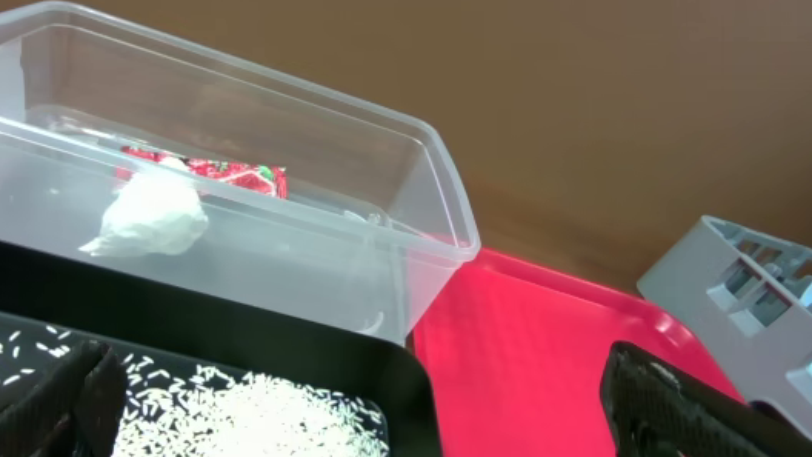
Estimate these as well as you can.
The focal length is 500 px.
[request] The red snack wrapper stays put; to reach it, must the white tissue move farther from the camera or closer to it?
[reply] Farther.
[request] Moving the white tissue toward the red tray located at (522, 325): is that a move to the left or to the right in this view?
[reply] Right.
[request] Horizontally in the photo, is the path from the red snack wrapper to the red tray located at (522, 325) to the right or to the left?
[reply] Right.
